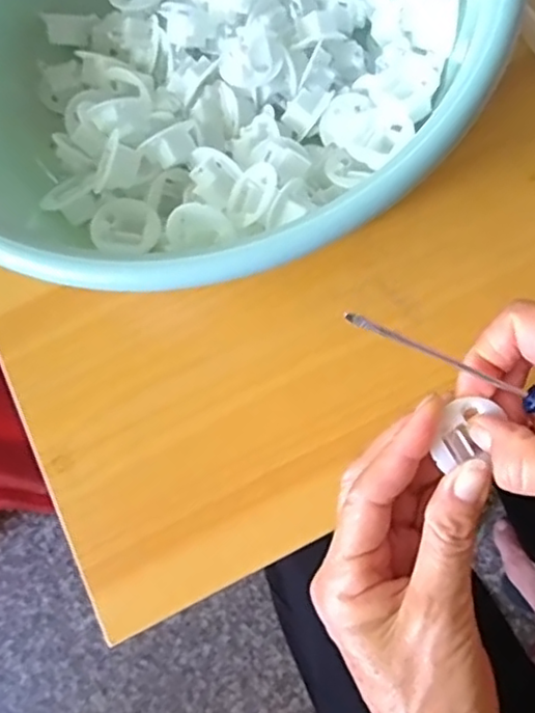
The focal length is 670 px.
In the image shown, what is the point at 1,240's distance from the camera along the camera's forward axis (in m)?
0.278

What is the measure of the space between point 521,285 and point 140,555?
0.232 m

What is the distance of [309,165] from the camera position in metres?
0.321

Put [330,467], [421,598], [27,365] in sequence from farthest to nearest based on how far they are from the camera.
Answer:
[27,365] → [330,467] → [421,598]

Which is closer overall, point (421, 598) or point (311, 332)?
point (421, 598)

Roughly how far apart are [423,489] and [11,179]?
0.254m

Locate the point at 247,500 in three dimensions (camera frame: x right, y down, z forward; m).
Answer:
(-0.008, 0.071, 0.328)

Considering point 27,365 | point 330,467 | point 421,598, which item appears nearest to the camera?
point 421,598

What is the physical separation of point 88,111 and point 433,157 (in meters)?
0.182

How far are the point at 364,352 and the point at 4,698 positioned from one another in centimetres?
74.9

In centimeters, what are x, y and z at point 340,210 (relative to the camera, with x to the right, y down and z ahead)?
(3.0, -5.8, 26.2)

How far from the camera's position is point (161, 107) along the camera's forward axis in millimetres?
370

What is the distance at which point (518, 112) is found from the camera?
353 mm

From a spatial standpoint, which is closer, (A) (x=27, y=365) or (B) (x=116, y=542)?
(B) (x=116, y=542)

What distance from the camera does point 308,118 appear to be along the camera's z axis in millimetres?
339

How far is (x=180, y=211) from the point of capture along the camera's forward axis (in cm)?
31.4

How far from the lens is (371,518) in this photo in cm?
25.0

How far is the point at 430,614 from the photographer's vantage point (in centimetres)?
23.7

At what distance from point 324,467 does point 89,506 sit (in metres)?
0.118

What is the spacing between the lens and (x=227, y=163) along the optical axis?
32.7cm

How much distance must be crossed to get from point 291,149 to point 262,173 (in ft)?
0.065

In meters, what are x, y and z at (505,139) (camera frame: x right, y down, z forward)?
(0.130, -0.117, 0.349)
